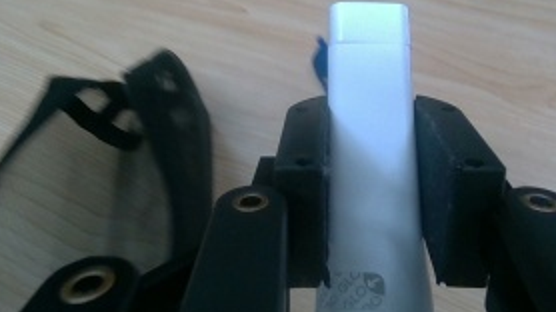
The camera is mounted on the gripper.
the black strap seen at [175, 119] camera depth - 189 mm
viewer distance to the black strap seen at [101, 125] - 230 mm
